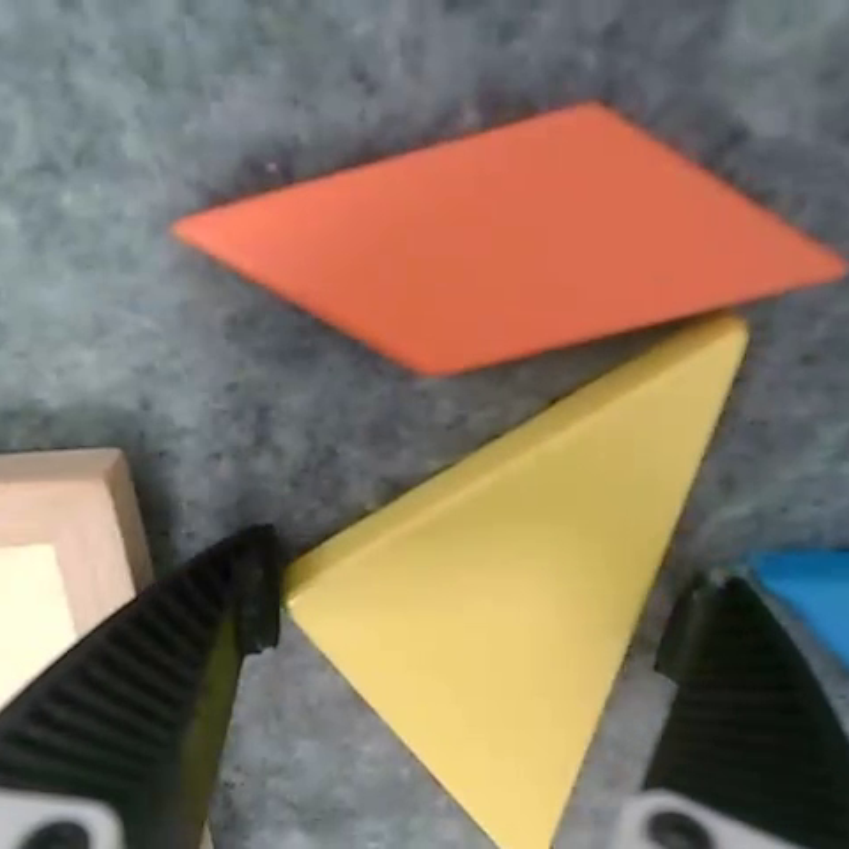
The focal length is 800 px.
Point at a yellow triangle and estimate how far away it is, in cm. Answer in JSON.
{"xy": [535, 566], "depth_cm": 10.8}
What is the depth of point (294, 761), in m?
0.133
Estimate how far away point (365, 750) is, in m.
0.131
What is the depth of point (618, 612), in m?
0.111
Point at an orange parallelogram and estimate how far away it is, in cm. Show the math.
Location: (517, 239)
Endpoints: (481, 133), (536, 352)
Size in the image = sqrt((536 - 481)**2 + (352 - 133)**2) = 226 px
True size ~ 2.5 cm
Distance from the camera = focal length * true size / size in the image = 800 * 2.5 / 226 = 8.8 cm
